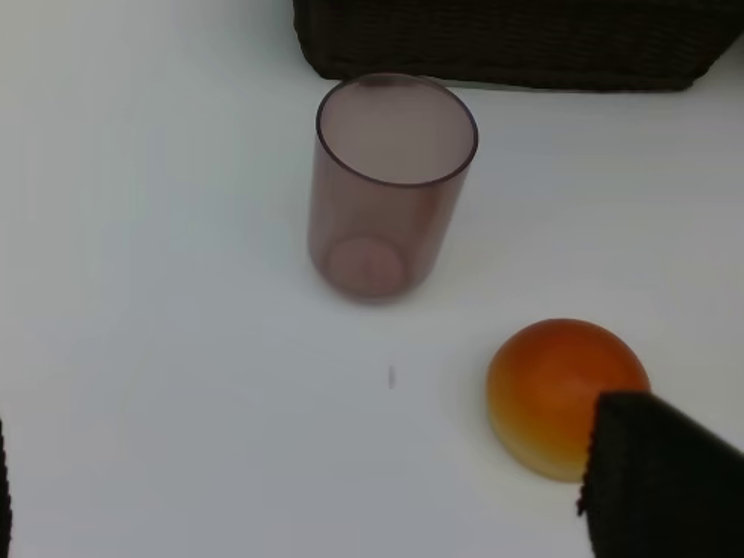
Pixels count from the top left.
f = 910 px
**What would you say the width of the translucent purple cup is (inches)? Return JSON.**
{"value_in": 2.5}

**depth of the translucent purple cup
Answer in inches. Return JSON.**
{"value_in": 17.2}

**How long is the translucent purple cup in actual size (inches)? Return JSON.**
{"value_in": 4.2}

